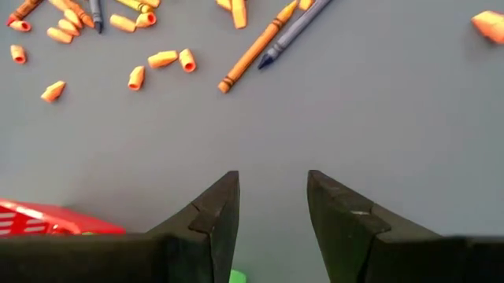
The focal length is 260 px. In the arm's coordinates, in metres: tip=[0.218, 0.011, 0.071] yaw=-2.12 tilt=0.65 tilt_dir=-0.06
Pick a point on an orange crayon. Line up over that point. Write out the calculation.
Orange crayon: pixel (235, 74)
Going straight down, the gripper lands at: (303, 187)
Offset right in the picture ≈ -0.050 m
Offset up in the picture ≈ 0.090 m
Picture right, in the arm's axes = (cos(yaw), sin(yaw)) = (cos(-2.12), sin(-2.12)) = (-0.522, -0.853)
Picture up, in the arm's axes = (-sin(yaw), cos(yaw)) = (0.853, -0.522)
Move = offset right × picture right + offset up × picture up = -0.050 × (-0.522, -0.853) + 0.090 × (0.853, -0.522) = (0.103, -0.004) m
New position = tip + move = (0.218, 0.011) + (0.103, -0.004) = (0.321, 0.007) m
Length of the move = √(0.103² + (-0.004)²) = 0.103 m
Lined up to begin with (within 0.02 m)? 0.103 ≥ 0.02, so no
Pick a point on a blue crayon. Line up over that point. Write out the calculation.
Blue crayon: pixel (302, 23)
Going straight down, the gripper lands at: (303, 187)
Offset right in the picture ≈ 0.005 m
Offset up in the picture ≈ 0.125 m
Picture right, in the arm's axes = (cos(yaw), sin(yaw)) = (cos(-2.12), sin(-2.12)) = (-0.522, -0.853)
Picture up, in the arm's axes = (-sin(yaw), cos(yaw)) = (0.853, -0.522)
Move = offset right × picture right + offset up × picture up = 0.005 × (-0.522, -0.853) + 0.125 × (0.853, -0.522) = (0.104, -0.070) m
New position = tip + move = (0.218, 0.011) + (0.104, -0.070) = (0.322, -0.059) m
Length of the move = √(0.104² + (-0.070)²) = 0.125 m
Lined up to begin with (within 0.02 m)? 0.125 ≥ 0.02, so no
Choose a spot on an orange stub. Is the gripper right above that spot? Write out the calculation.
Orange stub: pixel (18, 53)
Going straight down, the gripper lands at: (303, 187)
Offset right in the picture ≈ -0.318 m
Offset up in the picture ≈ 0.154 m
Picture right, in the arm's axes = (cos(yaw), sin(yaw)) = (cos(-2.12), sin(-2.12)) = (-0.522, -0.853)
Picture up, in the arm's axes = (-sin(yaw), cos(yaw)) = (0.853, -0.522)
Move = offset right × picture right + offset up × picture up = -0.318 × (-0.522, -0.853) + 0.154 × (0.853, -0.522) = (0.297, 0.191) m
New position = tip + move = (0.218, 0.011) + (0.297, 0.191) = (0.515, 0.202) m
Length of the move = √(0.297² + 0.191²) = 0.353 m
Lined up (within 0.02 m)? 0.353 ≥ 0.02, so no
